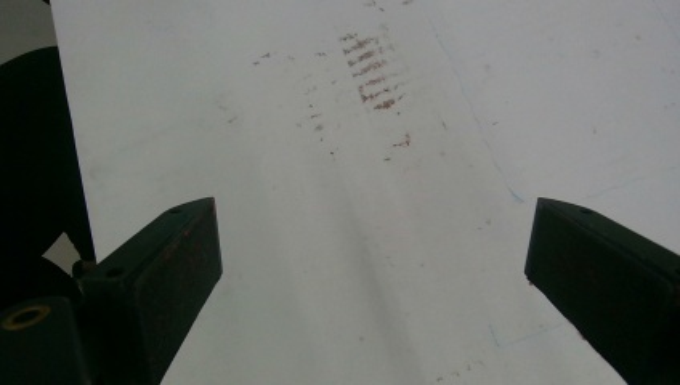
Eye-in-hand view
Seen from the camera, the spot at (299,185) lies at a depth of 259 millimetres.
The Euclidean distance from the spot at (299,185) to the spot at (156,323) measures 195 millimetres.
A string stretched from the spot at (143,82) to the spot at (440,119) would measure 238 millimetres.
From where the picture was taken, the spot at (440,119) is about 267 millimetres away.
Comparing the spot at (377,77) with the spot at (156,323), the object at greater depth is the spot at (377,77).
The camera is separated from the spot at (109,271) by 62 millimetres.
